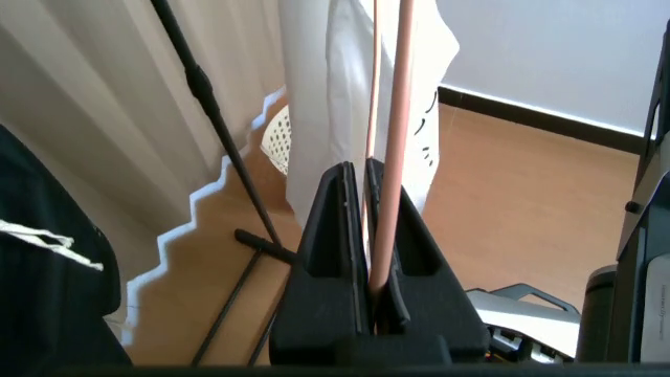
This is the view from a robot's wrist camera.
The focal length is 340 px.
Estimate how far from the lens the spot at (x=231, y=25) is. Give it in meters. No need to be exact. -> Roughly 1.10 meters
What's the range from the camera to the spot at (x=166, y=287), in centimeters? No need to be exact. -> Roughly 116 centimeters
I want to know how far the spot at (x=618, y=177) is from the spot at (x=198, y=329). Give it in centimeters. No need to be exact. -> Roughly 160 centimeters
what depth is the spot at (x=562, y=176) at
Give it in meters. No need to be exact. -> Roughly 1.28 meters
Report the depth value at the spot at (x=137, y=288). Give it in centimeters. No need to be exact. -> Roughly 113 centimeters
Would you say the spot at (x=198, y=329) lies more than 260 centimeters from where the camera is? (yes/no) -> No
